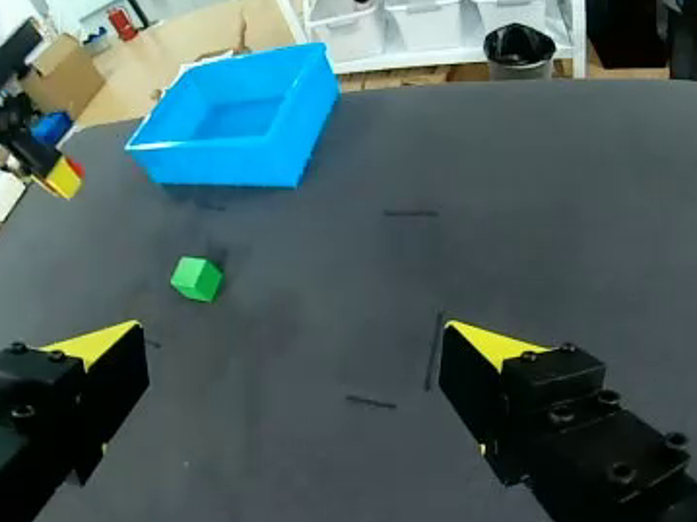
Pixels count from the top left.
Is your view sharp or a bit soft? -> The view is a bit soft, with fine details slightly blurred.
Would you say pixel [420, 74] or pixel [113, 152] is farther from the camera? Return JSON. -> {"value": "pixel [420, 74]"}
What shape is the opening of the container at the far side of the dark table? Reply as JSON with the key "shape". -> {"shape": "rectangular"}
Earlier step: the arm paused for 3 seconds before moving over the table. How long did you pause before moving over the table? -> 3 seconds
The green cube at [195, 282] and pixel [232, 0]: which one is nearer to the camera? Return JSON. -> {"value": "green cube at [195, 282]"}
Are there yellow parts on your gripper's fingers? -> Yes, both of your gripper's fingers have yellow parts.
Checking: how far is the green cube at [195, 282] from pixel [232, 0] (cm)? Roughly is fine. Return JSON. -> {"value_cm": 348}
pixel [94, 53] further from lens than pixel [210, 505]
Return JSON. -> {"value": true}
